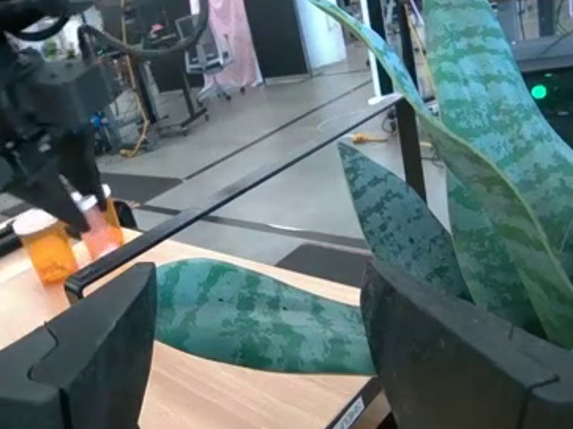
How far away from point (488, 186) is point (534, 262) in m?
0.023

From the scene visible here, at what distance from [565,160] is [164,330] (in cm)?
14.5

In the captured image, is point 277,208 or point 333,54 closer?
point 277,208

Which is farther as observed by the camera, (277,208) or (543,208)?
(277,208)

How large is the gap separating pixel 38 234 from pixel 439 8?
42.3 cm

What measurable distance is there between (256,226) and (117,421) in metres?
2.641

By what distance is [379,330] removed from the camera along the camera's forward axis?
0.323 ft

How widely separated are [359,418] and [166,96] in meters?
5.164

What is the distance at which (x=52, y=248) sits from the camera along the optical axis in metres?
0.485

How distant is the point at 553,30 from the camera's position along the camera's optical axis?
283.3 cm

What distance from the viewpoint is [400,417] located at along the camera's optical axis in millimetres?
92

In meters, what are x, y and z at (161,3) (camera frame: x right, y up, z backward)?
(-1.215, 2.055, -4.705)

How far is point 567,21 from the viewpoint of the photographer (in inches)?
112.98

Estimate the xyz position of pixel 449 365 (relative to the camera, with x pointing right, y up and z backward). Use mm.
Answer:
(22, -21, -76)

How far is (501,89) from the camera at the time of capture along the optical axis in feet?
0.618

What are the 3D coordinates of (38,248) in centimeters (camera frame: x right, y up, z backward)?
(-25.0, -3.5, -48.0)

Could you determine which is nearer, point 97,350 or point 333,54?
point 97,350

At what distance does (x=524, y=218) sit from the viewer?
0.126m

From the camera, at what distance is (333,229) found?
249.5 cm

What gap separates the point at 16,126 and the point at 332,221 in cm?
224.9

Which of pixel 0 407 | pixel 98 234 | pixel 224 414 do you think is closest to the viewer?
pixel 0 407

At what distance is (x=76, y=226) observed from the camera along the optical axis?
44.4 centimetres

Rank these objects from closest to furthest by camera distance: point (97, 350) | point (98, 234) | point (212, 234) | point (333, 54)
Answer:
point (97, 350) → point (98, 234) → point (212, 234) → point (333, 54)
